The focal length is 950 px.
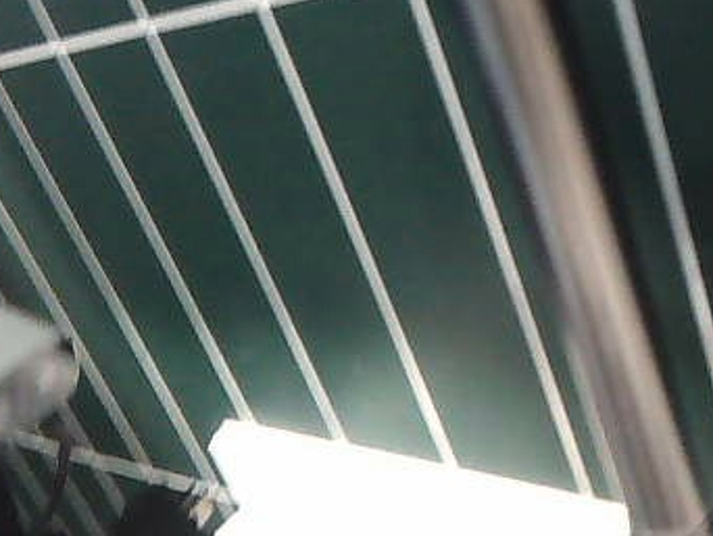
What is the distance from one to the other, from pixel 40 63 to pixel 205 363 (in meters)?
0.184

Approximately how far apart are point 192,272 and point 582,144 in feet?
1.118

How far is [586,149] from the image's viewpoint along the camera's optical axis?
20.9 cm

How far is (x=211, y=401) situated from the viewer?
0.582 metres

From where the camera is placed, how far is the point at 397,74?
0.349m

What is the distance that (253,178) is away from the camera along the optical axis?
1.448 feet

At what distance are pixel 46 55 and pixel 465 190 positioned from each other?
0.253m

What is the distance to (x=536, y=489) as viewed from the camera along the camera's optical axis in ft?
1.370

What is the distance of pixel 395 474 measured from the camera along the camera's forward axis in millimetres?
482

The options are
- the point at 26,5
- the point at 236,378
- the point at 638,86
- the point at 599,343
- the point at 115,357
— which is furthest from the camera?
the point at 115,357

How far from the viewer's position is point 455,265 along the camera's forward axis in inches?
15.00

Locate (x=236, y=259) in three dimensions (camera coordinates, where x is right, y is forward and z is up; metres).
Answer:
(-0.059, 0.486, 0.004)

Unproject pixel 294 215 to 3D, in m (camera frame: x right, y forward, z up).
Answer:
(-0.028, 0.436, 0.024)

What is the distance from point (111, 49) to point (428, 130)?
18.3cm

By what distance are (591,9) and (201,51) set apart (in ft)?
0.640

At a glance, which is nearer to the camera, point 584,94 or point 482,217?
point 584,94

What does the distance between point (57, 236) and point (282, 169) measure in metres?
0.225

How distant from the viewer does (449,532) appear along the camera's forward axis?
46.1cm

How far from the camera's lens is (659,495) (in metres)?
0.251

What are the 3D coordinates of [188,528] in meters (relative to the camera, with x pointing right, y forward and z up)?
(-0.051, 0.307, -0.081)

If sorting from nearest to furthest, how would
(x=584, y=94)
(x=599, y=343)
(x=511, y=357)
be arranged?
1. (x=584, y=94)
2. (x=599, y=343)
3. (x=511, y=357)

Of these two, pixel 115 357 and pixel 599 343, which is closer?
pixel 599 343
